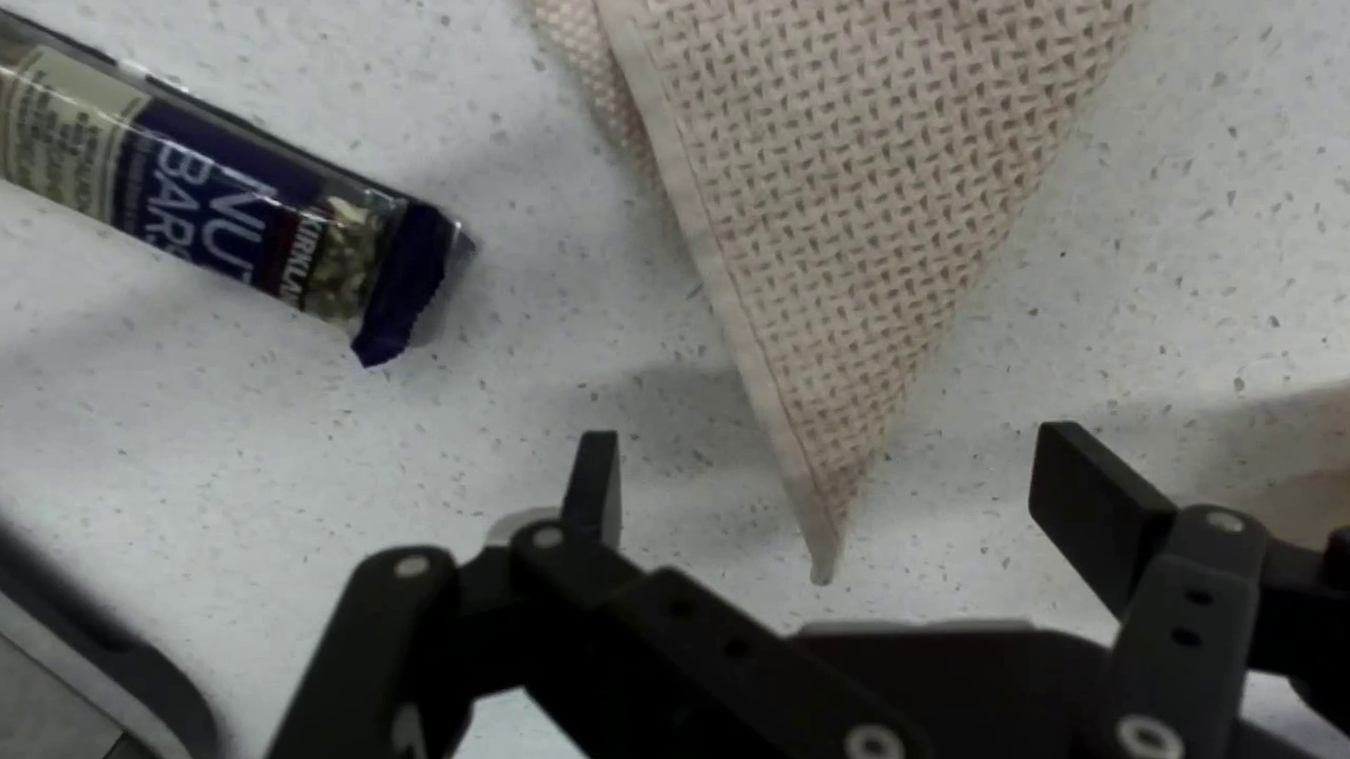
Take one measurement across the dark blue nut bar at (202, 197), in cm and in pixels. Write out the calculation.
Actual size ≈ 3.5 cm
Edge pixels: (173, 254), (242, 121)
Size in pixels = √((242 - 173)² + (254 - 121)²) = 150 px
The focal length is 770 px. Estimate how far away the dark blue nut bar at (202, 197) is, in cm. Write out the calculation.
Distance from the camera = focal length × actual size / size in pixels = 770 × 3.5 / 150 = 18.0 cm
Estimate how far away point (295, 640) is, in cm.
29.6
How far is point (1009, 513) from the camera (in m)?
0.24
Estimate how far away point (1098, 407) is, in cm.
21.3
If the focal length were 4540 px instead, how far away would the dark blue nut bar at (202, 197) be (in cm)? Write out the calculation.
Distance from the camera = focal length × actual size / size in pixels = 4540 × 3.5 / 150 = 105.9 cm
